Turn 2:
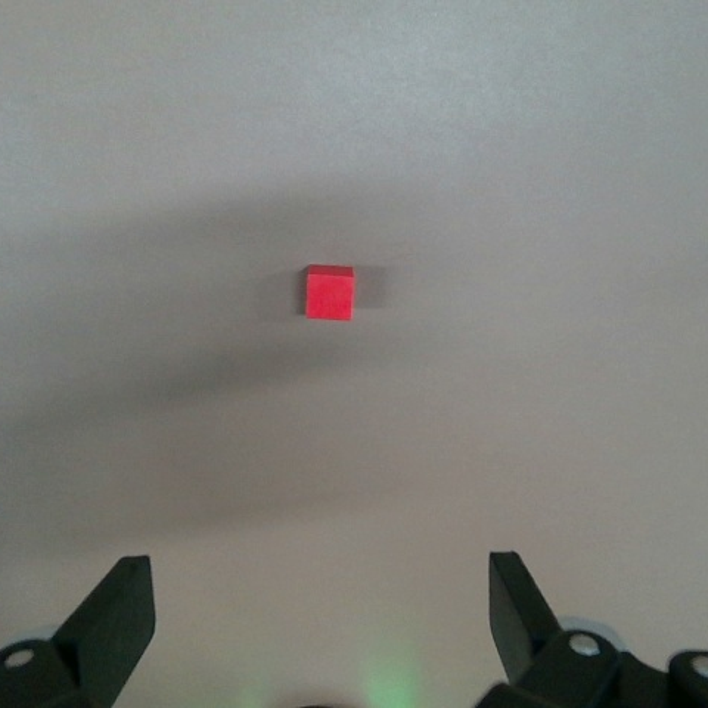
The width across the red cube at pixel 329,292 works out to 0.036 m.
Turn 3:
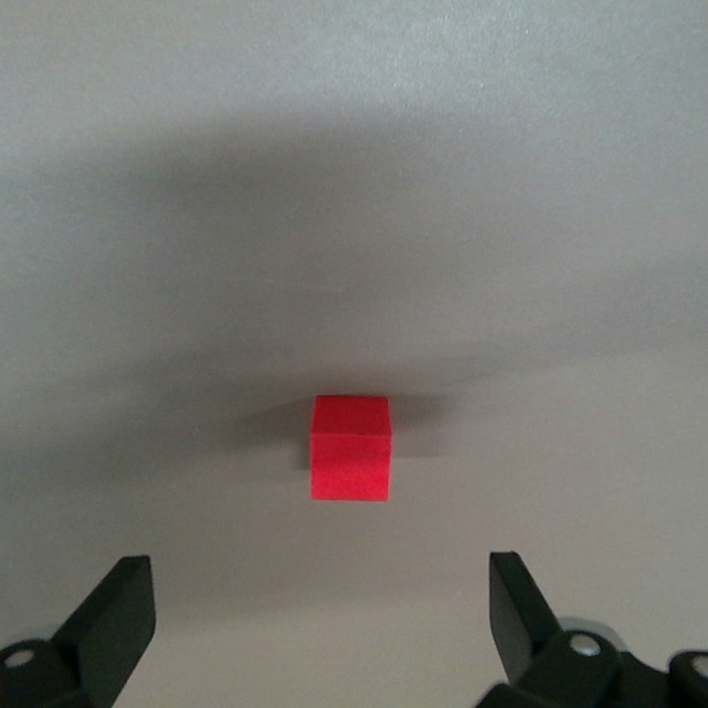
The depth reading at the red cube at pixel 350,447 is 0.244 m.
